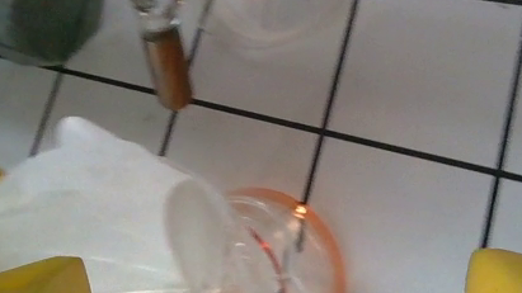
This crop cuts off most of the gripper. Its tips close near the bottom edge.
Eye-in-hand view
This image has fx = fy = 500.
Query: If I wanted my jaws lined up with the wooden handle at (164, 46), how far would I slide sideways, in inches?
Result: Measured left/right from the fingertips, the wooden handle at (164, 46) sits 2.1 in to the left.
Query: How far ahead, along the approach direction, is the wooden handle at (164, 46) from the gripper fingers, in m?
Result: Ignoring sideways offset, the wooden handle at (164, 46) is ahead of the fingertips along the gripper's pointing direction by 0.171 m.
